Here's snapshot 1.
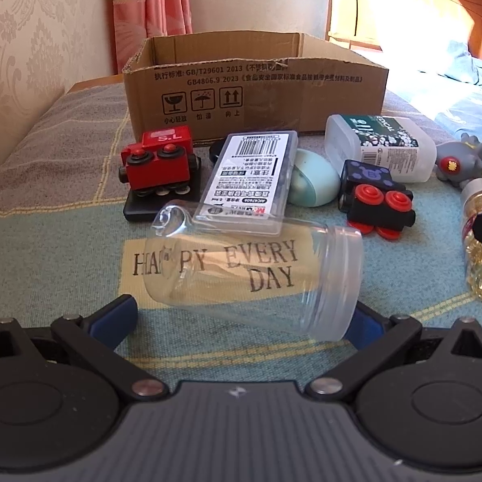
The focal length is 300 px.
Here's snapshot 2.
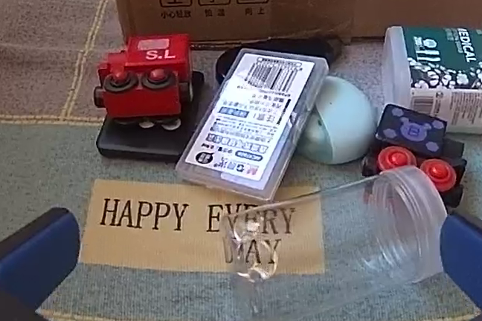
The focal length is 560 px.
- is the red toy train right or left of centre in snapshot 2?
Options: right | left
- left
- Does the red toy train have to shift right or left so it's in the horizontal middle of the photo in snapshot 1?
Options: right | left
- right
